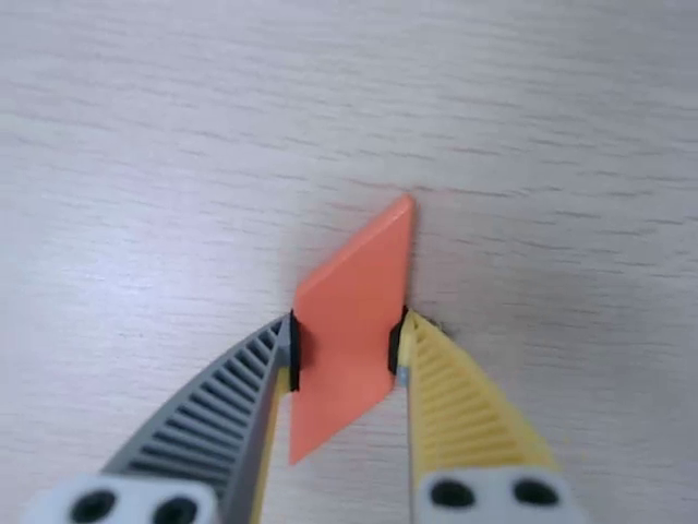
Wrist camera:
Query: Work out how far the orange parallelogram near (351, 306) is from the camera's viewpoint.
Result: 4.5 inches
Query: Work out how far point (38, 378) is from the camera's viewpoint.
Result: 4.8 inches
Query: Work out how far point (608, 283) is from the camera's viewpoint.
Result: 4.3 inches
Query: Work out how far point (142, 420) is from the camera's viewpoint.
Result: 4.9 inches
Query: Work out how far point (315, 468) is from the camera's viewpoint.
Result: 5.3 inches
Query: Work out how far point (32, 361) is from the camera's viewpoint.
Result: 4.7 inches
